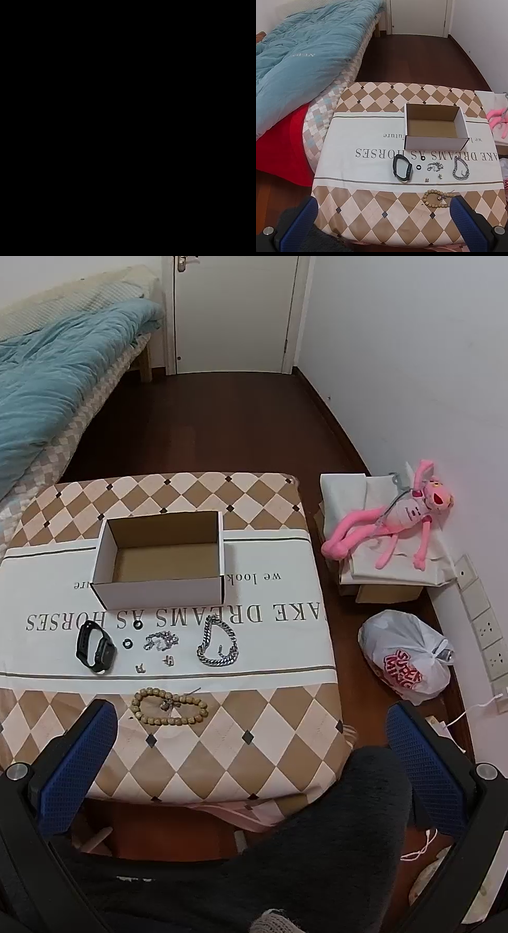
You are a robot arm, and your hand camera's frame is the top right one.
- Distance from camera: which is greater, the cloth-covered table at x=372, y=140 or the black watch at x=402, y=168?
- The cloth-covered table.
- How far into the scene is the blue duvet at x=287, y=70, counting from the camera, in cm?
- 47.9 cm.
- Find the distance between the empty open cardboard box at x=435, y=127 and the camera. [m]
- 0.494 m.
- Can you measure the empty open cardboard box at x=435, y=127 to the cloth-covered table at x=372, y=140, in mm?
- 204 mm.
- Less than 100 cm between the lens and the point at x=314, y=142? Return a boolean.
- True
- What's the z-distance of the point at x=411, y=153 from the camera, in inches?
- 17.4 in.
